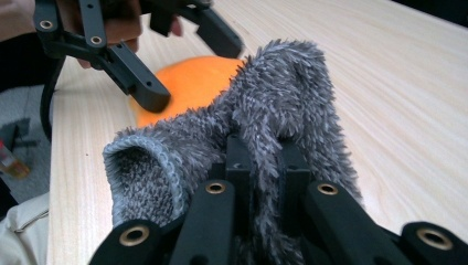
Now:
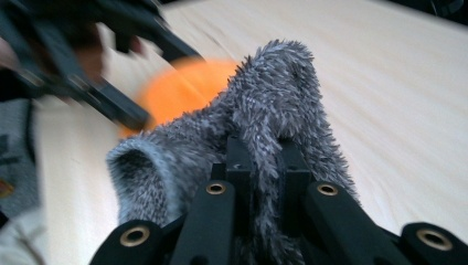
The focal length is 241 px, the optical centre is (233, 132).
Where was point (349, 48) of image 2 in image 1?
[385, 56]
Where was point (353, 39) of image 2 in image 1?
[390, 46]
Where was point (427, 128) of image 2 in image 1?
out of view
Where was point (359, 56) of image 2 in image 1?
[396, 66]
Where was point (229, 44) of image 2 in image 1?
[254, 43]
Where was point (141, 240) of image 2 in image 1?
on the gripper
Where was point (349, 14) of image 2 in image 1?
[386, 20]
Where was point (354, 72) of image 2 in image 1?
[391, 82]
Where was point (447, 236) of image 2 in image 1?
on the gripper
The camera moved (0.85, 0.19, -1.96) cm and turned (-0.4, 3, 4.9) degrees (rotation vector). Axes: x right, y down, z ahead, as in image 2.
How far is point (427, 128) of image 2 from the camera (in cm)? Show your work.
In image 1: out of view, so can't triangulate
Estimated depth ≈ 24.3 cm
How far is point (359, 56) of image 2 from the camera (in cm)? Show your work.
In image 1: (396, 66)
Lens distortion: small
With the camera's turn undone = (396, 66) rotated by (0.4, -3, -4.9) degrees = (373, 54)
Shift in x = 373 - 359 = 14 px
Pixels from centre = 373 - 233 = 140 px
Depth = (focal length · move right - pixels from centre · move ahead) / shift = (241 · 0.85 - 140 · (-1.96)) / 14 = (204.85 - (-274.4)) / 14 = 479.25 / 14 = 34.2 cm
